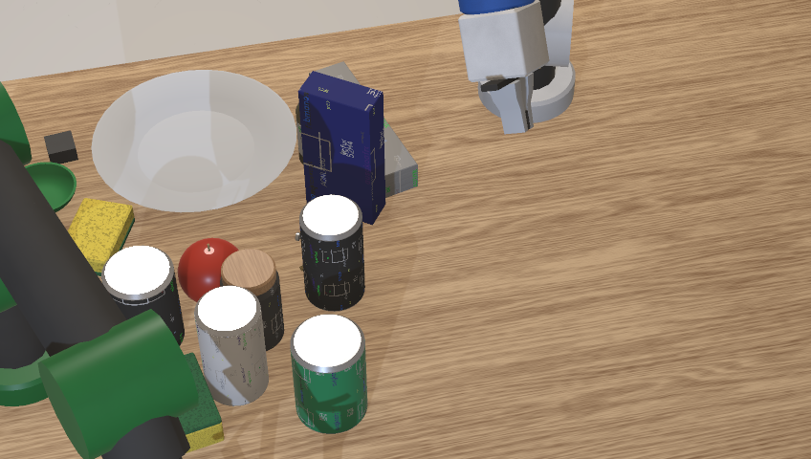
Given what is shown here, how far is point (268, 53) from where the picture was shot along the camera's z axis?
6.660 feet

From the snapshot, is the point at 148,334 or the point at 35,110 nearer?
the point at 148,334

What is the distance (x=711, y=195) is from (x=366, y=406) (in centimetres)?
49.9

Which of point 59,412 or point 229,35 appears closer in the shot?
point 59,412

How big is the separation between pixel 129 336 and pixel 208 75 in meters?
0.74

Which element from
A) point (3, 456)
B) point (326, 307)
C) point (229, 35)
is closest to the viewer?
point (3, 456)

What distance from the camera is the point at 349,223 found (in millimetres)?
1664

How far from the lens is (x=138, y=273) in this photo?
163.5cm

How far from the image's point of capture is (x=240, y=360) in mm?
1600

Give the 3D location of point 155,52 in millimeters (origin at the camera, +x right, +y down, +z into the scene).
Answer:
(-479, -340, 3072)

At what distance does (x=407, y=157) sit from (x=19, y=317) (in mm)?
492

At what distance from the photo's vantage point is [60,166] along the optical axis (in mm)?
1862

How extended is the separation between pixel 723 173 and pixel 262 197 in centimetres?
54.0

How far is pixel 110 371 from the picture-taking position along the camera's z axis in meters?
1.26

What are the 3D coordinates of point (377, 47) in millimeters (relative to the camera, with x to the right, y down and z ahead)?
(-36, -231, 2036)

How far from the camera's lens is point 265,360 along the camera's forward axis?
1641mm

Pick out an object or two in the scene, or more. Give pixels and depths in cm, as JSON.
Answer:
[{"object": "block", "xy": [61, 147], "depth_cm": 188.9}, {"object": "can", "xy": [329, 373], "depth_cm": 155.3}]

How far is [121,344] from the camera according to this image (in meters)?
1.27
